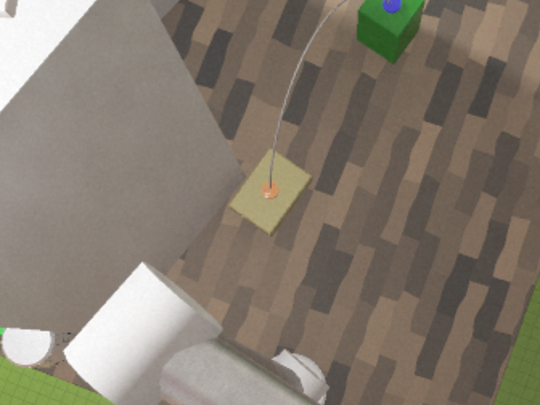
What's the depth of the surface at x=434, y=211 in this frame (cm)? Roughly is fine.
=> 116cm
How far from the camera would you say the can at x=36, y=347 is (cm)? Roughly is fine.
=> 107cm
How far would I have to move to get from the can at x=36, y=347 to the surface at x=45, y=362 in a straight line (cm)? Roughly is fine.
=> 3cm
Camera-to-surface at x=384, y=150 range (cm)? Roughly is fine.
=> 119cm
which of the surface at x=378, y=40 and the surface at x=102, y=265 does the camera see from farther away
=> the surface at x=378, y=40
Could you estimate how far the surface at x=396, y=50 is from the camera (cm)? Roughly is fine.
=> 116cm
